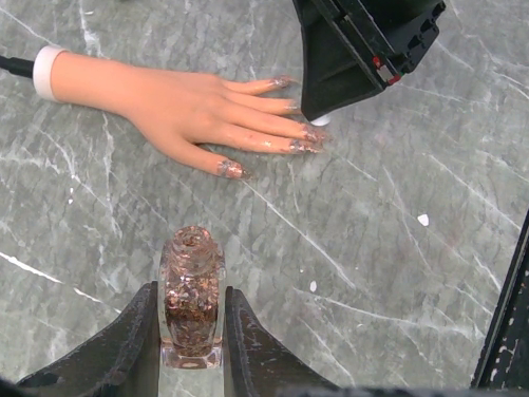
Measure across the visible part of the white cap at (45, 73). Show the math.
Actual size ≈ 4.6 cm
Opposite edges: (42, 97), (50, 45)
Size in the image = √((50 − 42)² + (97 − 45)²) = 53 px
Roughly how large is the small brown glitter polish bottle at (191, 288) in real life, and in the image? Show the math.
Actual size ≈ 4.6 cm
Opposite edges: (191, 226), (191, 369)
Size in the image = 369 − 226 = 143 px
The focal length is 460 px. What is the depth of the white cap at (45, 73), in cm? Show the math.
Distance from the camera = focal length × actual size ÷ size in the image = 460 × 4.6 ÷ 53 = 39.9 cm
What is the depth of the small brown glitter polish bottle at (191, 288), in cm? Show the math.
Distance from the camera = focal length × actual size ÷ size in the image = 460 × 4.6 ÷ 143 = 14.8 cm
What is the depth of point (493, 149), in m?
0.38
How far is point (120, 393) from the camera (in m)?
0.07
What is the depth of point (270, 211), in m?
0.39
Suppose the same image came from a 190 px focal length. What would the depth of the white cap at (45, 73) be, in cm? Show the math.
Distance from the camera = focal length × actual size ÷ size in the image = 190 × 4.6 ÷ 53 = 16.5 cm
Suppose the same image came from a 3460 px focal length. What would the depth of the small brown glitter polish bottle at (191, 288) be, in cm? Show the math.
Distance from the camera = focal length × actual size ÷ size in the image = 3460 × 4.6 ÷ 143 = 111.3 cm
